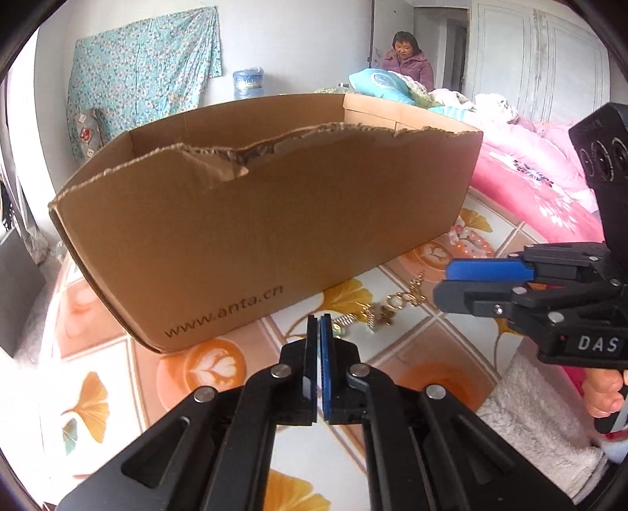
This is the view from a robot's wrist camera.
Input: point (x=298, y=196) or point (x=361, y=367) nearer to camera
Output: Point (x=361, y=367).
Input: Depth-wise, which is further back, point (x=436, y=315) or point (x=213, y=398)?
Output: Point (x=436, y=315).
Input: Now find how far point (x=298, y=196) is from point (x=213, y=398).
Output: Roughly 8.7 centimeters.
